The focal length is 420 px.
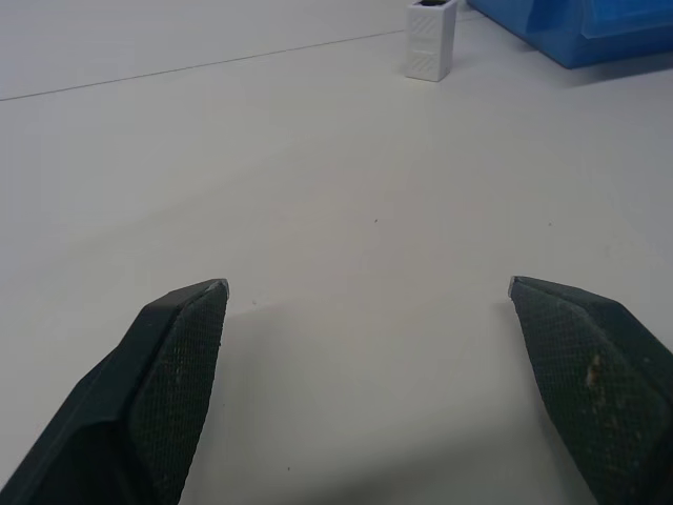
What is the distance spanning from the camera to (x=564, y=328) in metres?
0.077

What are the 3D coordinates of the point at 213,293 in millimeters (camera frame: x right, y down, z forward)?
(-27, 9, 91)

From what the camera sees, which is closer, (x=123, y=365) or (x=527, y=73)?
(x=123, y=365)

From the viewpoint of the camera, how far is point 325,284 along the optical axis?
4.75 inches

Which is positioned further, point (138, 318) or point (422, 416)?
point (422, 416)

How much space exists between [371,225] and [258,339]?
53 mm

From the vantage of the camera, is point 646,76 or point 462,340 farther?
point 646,76

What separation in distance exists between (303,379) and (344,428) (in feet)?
0.051

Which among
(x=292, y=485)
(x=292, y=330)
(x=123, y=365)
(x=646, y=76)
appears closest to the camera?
(x=123, y=365)

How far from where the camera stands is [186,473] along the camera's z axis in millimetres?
73

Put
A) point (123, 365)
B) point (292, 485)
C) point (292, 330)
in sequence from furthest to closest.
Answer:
point (292, 330), point (292, 485), point (123, 365)

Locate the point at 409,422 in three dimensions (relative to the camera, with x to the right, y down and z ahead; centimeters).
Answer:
(1.6, 3.7, 9.2)

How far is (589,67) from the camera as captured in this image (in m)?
0.214

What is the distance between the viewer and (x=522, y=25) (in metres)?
0.240

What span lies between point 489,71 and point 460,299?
16.3cm

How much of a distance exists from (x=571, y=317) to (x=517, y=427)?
29 millimetres

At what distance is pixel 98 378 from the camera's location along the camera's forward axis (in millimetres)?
61

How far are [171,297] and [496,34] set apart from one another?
26.8cm

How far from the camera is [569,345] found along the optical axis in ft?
0.248

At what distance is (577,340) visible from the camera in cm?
7.3

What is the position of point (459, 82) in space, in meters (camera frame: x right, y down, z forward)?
(0.063, -0.089, 0.213)

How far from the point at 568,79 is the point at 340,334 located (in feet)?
0.613

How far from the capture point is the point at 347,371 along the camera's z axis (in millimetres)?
101
